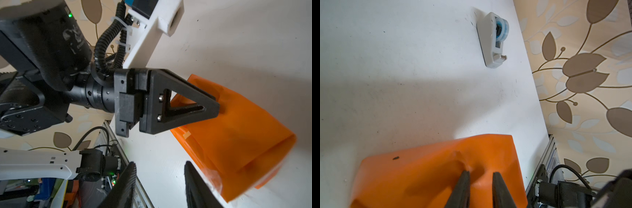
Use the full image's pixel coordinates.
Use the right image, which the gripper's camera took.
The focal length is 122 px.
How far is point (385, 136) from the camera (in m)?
0.162
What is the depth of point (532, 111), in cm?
50.4
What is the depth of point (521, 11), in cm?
57.7
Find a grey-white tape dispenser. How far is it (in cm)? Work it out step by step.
Pixel: (493, 40)
Opposite edges: (480, 42), (506, 37)
Span in pixels = √((506 − 480)² + (42 − 37)²) = 26 px
True span ≈ 6.9 cm
Depth = focal length × true span / span in pixels = 122 × 6.9 / 26 = 32.4 cm
